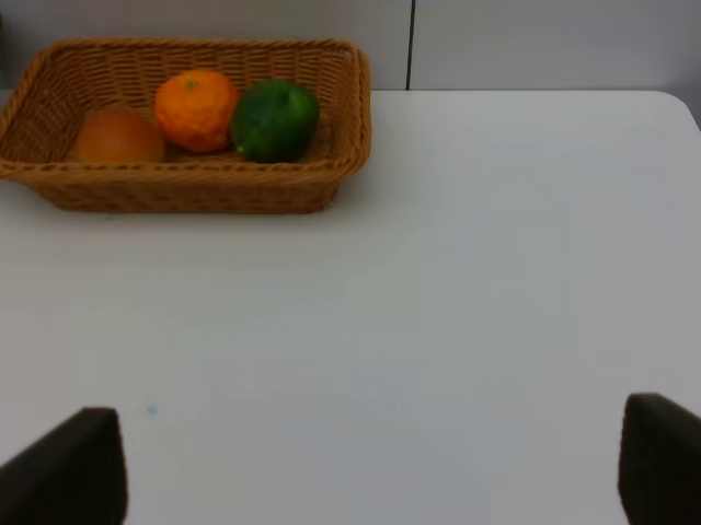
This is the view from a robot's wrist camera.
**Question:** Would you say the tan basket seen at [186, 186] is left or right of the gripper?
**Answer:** left

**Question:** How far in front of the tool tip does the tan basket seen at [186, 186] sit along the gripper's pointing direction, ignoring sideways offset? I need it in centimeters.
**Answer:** around 39.7 centimeters

